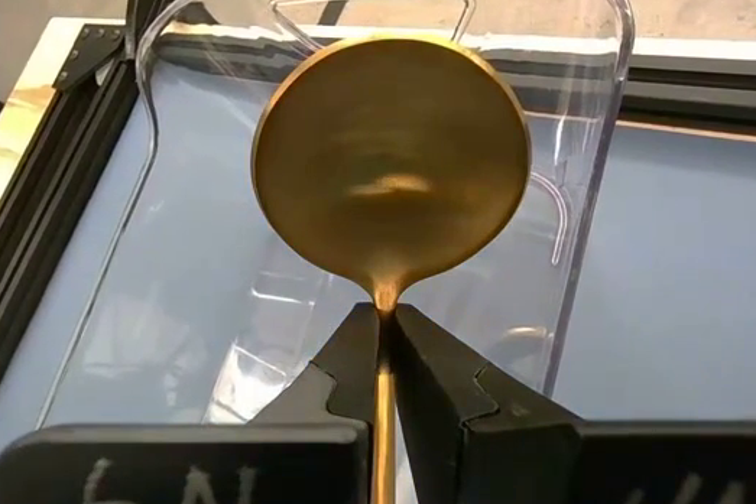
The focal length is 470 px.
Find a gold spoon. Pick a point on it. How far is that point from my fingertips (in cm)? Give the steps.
Where the fingertips would meet: at (394, 327), depth ≈ 10.9 cm
Gold spoon: at (391, 149), depth ≈ 10.6 cm
Ahead = object depth - fingertip depth = 10.6 - 10.9 = -0.3 cm
Right of the fingertips ≈ -0.1 cm
Down from the fingertips ≈ -4.0 cm
Straight-line distance = √(ahead² + right² + down²) = √((-0.3)² + (-0.1)² + (-4.0)²) = 4.0 cm
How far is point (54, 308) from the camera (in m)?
0.323
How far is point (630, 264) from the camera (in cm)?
18.6
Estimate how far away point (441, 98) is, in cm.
10.2
